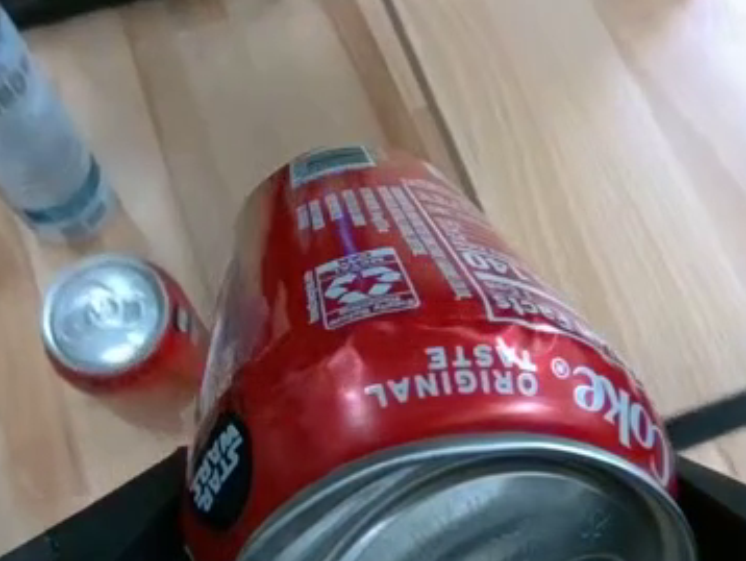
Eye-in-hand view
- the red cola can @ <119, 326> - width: 0.062 metres
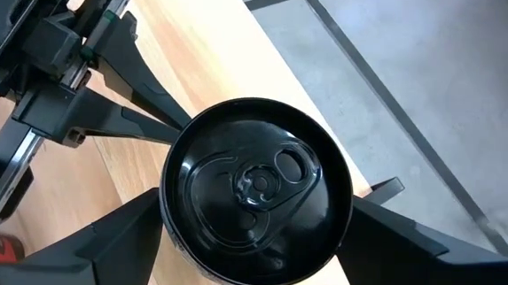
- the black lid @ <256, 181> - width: 0.058 metres
